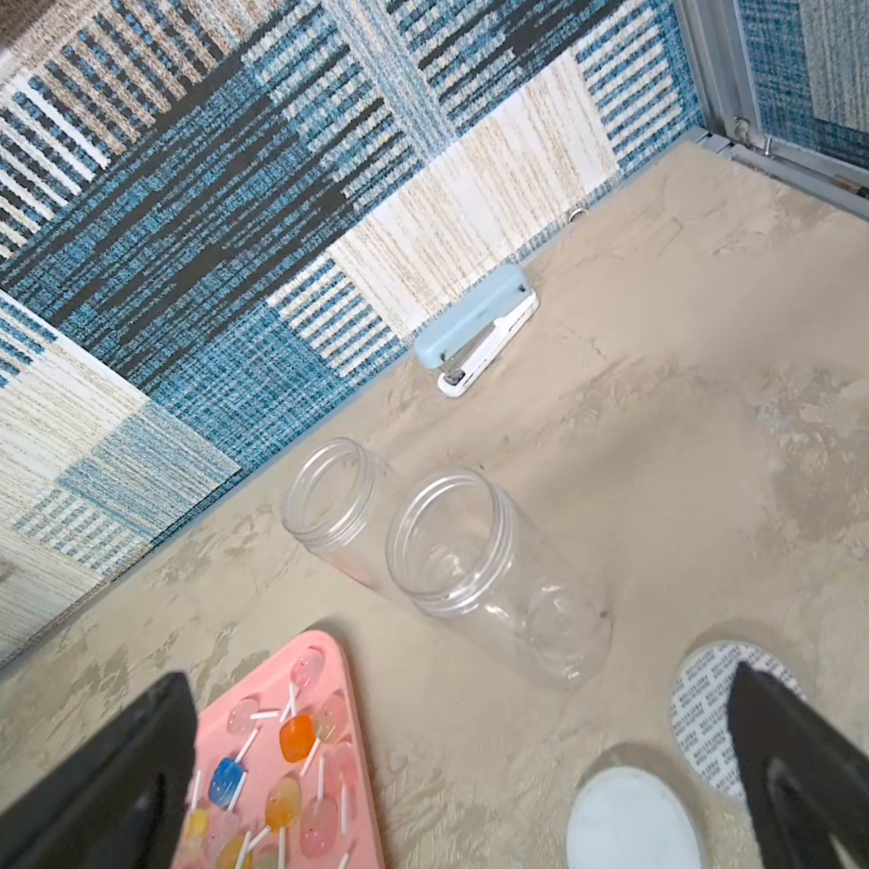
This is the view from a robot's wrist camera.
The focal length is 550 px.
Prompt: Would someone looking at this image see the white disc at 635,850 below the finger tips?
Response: yes

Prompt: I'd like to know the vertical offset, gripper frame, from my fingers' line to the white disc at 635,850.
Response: down: 15.7 centimeters

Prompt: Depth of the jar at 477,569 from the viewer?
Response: 19.9 centimeters

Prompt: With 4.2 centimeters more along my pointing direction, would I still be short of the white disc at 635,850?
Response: yes

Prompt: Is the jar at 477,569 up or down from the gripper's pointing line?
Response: down

